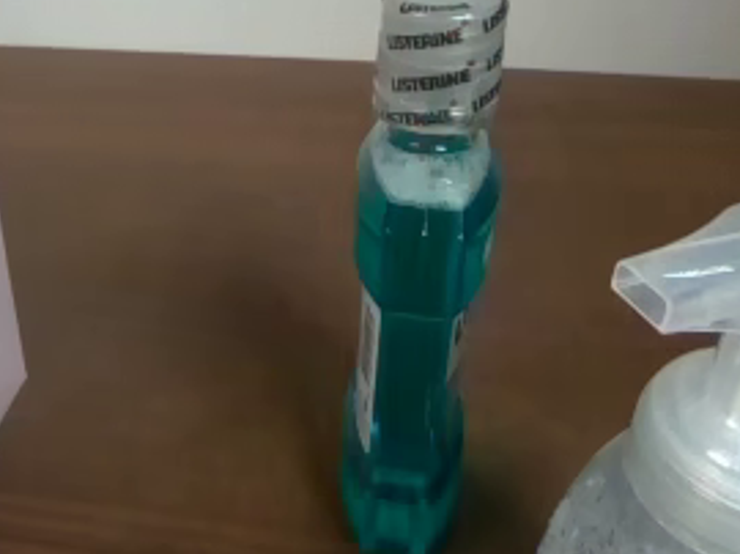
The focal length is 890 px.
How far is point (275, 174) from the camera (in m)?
0.49
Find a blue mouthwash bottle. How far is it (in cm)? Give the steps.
Location: (426, 160)
Opposite edges: (358, 264), (484, 270)
Span in the image = sqrt((484 - 358)^2 + (270 - 264)^2) = 126 px
Actual span: about 3.2 cm
Distance = focal length * actual span / span in the image = 890 * 3.2 / 126 = 22.6 cm
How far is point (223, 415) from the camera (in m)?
0.33
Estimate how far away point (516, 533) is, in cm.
29.0
